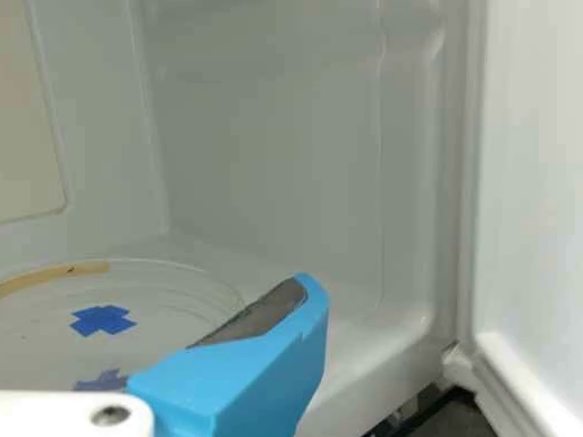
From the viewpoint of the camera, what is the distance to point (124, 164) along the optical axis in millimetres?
400

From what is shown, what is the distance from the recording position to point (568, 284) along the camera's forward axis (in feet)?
0.513

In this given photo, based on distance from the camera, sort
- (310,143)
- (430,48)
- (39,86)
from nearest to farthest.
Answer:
(430,48) → (310,143) → (39,86)

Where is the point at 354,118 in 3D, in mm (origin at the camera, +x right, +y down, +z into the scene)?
(32, -51, 255)

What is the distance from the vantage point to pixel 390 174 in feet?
0.805

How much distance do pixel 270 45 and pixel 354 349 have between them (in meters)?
0.175

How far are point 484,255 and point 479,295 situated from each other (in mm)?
20

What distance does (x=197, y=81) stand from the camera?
35.0 cm

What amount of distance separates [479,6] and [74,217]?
318 millimetres

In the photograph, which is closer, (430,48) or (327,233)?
(430,48)

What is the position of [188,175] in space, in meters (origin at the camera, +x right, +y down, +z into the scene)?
(-0.081, -0.034, 0.388)

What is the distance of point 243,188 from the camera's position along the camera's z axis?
13.47 inches

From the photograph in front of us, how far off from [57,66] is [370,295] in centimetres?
27.6

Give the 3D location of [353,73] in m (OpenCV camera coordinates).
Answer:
(0.030, -0.072, 0.248)

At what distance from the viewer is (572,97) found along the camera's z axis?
14.5cm

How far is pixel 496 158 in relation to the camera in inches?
7.42

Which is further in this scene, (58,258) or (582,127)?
(58,258)

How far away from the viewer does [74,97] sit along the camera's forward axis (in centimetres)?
37.0

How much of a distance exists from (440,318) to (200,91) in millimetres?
221

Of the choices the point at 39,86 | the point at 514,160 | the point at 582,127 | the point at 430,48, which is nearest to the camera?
the point at 582,127

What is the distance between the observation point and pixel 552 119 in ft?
0.508

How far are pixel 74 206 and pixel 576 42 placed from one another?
34.7cm

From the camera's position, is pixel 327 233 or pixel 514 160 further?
pixel 327 233
